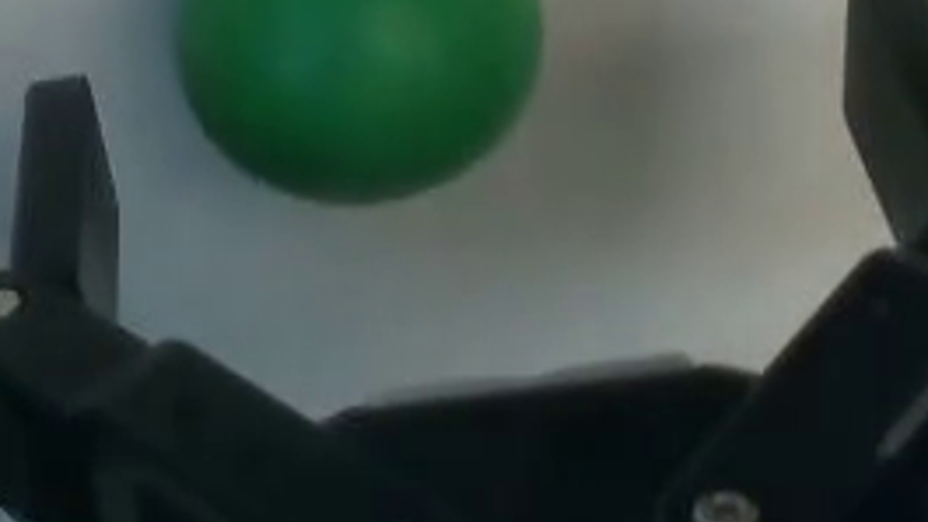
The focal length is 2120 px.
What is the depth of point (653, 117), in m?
0.294
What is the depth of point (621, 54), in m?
0.288
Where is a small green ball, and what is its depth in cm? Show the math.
Location: (362, 22)
Edges: (180, 24), (541, 24)
Apparent size = 541 - 180 = 361 px
Real size: about 4.2 cm
Distance = focal length * real size / apparent size = 2120 * 4.2 / 361 = 24.7 cm
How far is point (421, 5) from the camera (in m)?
0.238
